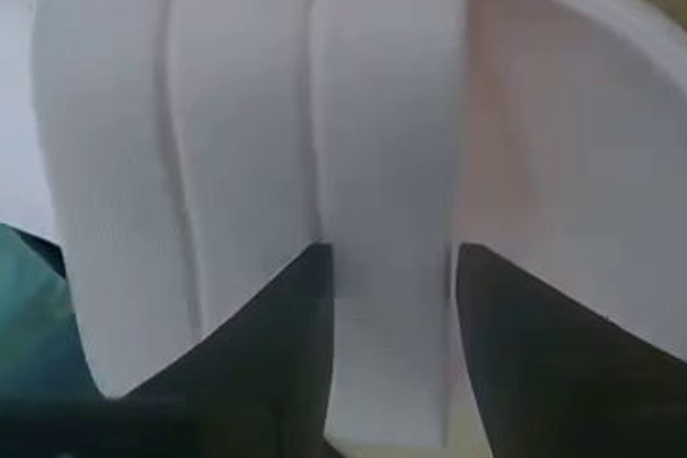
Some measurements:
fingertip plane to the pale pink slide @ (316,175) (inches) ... 0.5
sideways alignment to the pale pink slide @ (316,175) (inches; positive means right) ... -0.6
